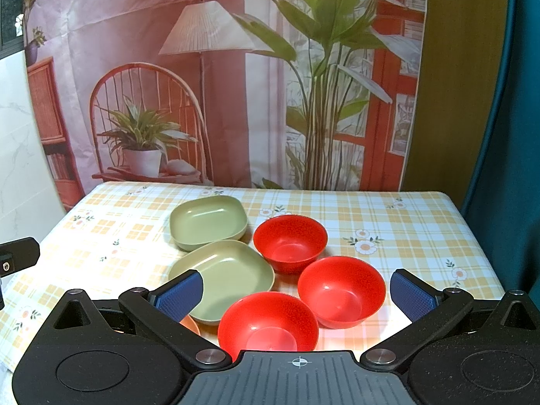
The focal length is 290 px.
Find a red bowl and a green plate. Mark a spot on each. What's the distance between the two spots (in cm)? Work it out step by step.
Red bowl: at (343, 290), depth ≈ 42.5 cm
Green plate: at (198, 222), depth ≈ 57.3 cm
Gap in the image plane ≈ 28.9 cm
Depth gap = 57.3 - 42.5 = 14.8 cm
Straight-line distance = √(gap in the image plane² + depth gap²) = √(28.9² + 14.8²) = 32.5 cm
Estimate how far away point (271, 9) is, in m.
0.53
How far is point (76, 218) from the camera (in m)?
0.57
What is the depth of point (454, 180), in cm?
76.5
